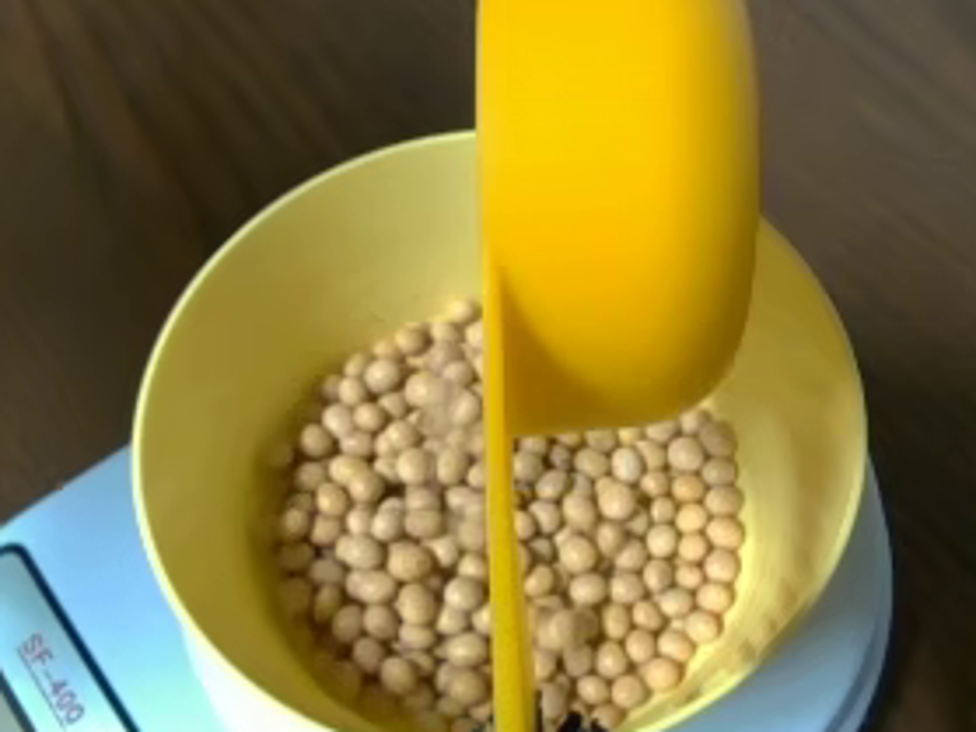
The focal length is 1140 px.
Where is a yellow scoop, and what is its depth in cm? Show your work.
Pixel: (617, 33)
Edges: (484, 254), (753, 248)
Span in pixels = √((753 - 484)² + (254 - 248)²) = 269 px
Physical span ≈ 3.0 cm
Distance from the camera = focal length · physical span / span in pixels = 1140 · 3.0 / 269 = 12.7 cm
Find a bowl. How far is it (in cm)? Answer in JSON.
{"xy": [351, 260], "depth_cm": 22.3}
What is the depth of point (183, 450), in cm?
19.7
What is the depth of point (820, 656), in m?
0.21
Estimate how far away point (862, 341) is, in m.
0.29
